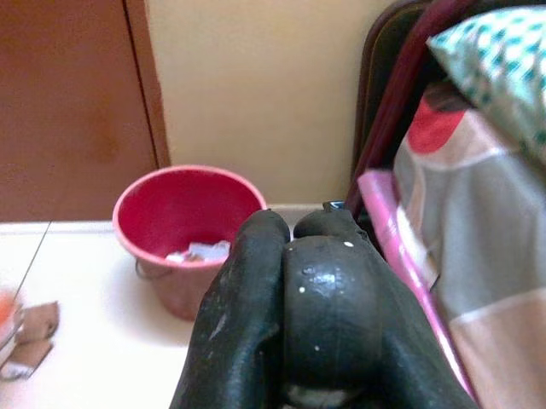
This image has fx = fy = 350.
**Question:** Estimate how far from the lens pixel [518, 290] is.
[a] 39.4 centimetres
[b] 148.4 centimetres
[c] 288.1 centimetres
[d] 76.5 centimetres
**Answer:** a

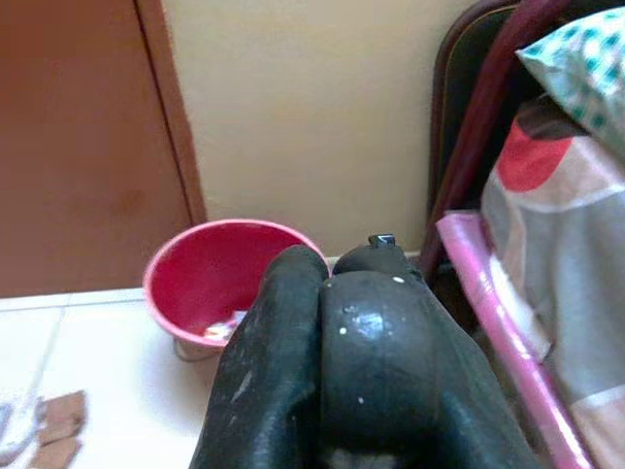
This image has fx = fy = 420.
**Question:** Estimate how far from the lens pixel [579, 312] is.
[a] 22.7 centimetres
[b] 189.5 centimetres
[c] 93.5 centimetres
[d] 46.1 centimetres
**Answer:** d

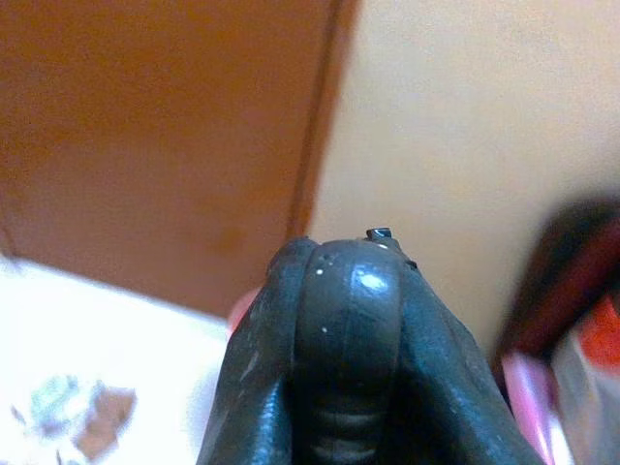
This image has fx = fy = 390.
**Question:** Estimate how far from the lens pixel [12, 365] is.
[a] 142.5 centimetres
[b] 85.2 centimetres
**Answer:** b

